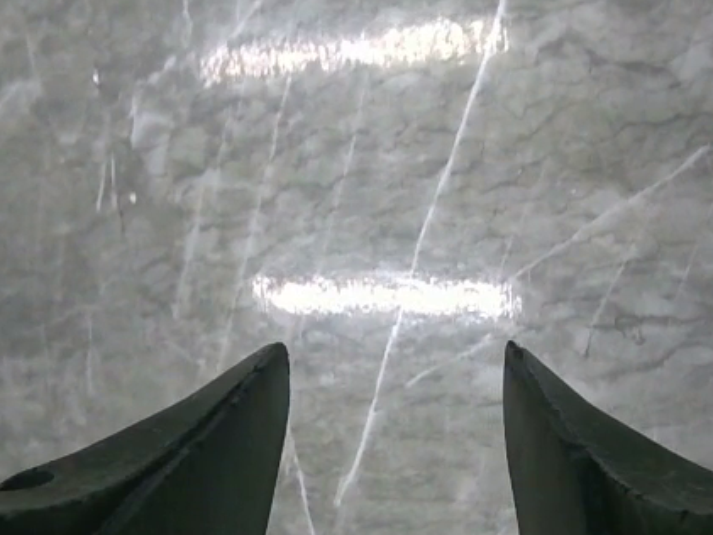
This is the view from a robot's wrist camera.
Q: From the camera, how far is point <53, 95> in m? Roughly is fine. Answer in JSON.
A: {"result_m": 0.33}
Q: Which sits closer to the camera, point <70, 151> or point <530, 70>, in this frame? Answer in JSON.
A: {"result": "point <530, 70>"}
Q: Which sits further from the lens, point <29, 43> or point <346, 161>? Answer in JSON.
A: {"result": "point <29, 43>"}
